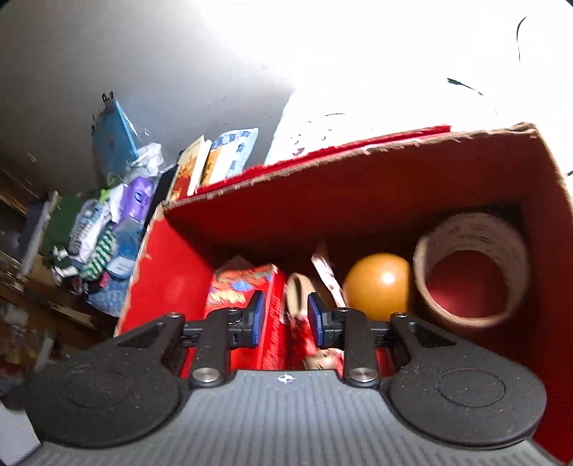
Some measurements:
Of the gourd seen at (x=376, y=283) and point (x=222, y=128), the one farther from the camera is point (x=222, y=128).
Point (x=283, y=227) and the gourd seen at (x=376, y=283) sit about 9.0 centimeters from each other.
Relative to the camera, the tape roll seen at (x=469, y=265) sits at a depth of 18.9 centimeters.
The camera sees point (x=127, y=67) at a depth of 49.0 centimeters.
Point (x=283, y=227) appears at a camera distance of 22.4 centimeters.
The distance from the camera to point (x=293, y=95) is 49.5 centimeters.
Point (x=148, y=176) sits 67.4 centimeters from the camera.
